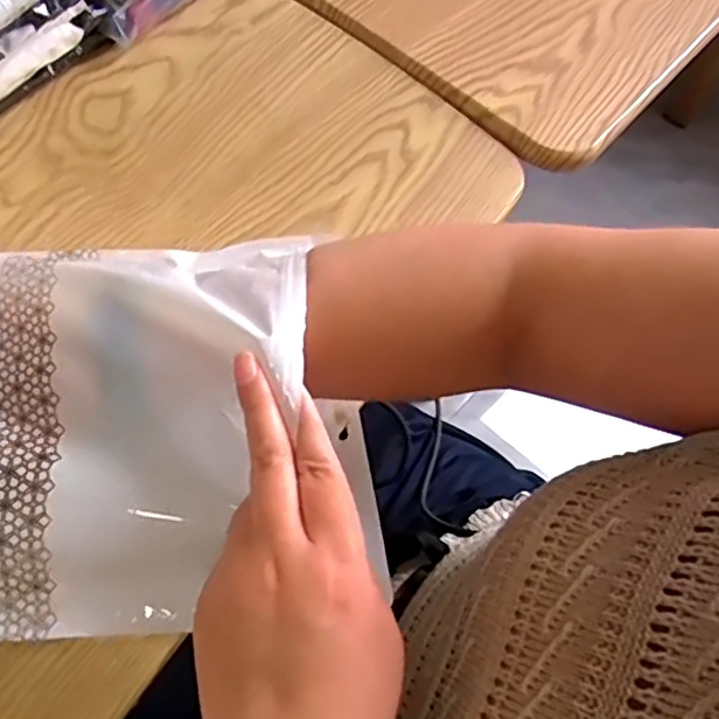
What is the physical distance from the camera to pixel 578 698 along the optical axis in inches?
8.69

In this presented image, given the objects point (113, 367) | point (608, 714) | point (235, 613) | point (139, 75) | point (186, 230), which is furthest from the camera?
point (139, 75)

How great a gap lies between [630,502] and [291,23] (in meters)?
0.468

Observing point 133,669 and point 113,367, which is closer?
point 113,367

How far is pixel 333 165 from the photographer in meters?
0.489

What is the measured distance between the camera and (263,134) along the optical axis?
0.489 meters

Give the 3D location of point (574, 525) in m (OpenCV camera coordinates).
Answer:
(0.078, 0.060, 0.259)

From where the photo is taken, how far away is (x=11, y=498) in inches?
11.50

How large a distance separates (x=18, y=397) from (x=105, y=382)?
0.157ft

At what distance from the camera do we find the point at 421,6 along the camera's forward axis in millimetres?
762

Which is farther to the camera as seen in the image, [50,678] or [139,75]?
[139,75]

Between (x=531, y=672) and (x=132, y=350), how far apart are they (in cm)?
20.5

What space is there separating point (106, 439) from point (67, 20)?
345 millimetres

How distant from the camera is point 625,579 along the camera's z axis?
23.1 centimetres

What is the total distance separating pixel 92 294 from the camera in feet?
1.006

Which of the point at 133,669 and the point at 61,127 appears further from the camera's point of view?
the point at 61,127

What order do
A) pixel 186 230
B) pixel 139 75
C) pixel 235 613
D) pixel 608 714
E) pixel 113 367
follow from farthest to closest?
pixel 139 75
pixel 186 230
pixel 113 367
pixel 235 613
pixel 608 714

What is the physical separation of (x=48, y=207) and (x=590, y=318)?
1.166 ft

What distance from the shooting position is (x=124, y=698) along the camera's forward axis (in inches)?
13.25

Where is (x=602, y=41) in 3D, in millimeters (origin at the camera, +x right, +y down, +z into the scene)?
(200, -266, 558)

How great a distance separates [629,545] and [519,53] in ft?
1.498

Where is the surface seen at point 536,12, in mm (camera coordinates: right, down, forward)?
(154, -307, 585)

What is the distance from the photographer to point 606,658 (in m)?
0.221
